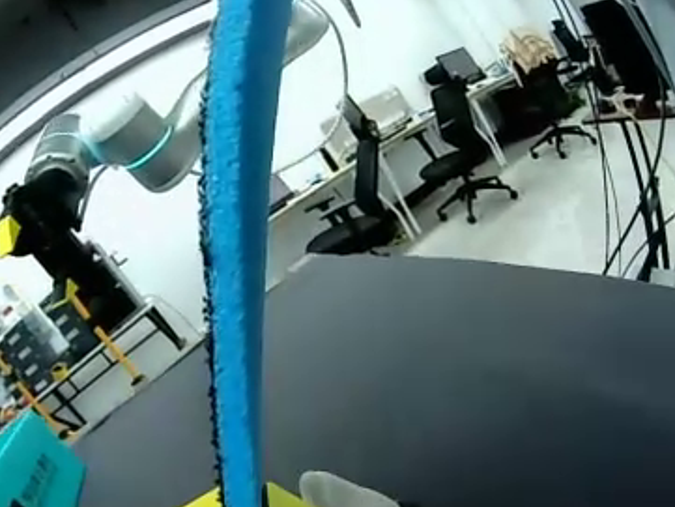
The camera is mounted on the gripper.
what depth is point (x=98, y=12) at
1) 11.7 feet
2) 3.5 feet
3) 7.8 feet
4) 5.2 feet
Answer: 3
Need the camera-distance difference: point (x=472, y=191) minus the insole seen at (x=238, y=251).
1) 20.1 feet
2) 9.7 feet
Answer: 2
Looking at this photo, is point (x=120, y=468) or point (x=135, y=423) farther from where the picture was taken?
1) point (x=135, y=423)
2) point (x=120, y=468)
Answer: 1
Of the two, point (x=451, y=384) and point (x=159, y=358), which is closest to the camera?
1) point (x=159, y=358)
2) point (x=451, y=384)
Answer: 2
distance the insole seen at (x=238, y=251) and point (x=451, y=384)
1) 1.1 feet
2) 3.3 feet
3) 5.7 feet
4) 1.9 feet
Answer: 1
4 feet: is point (x=141, y=4) farther than that from the camera?
1) Yes
2) No
Answer: 1
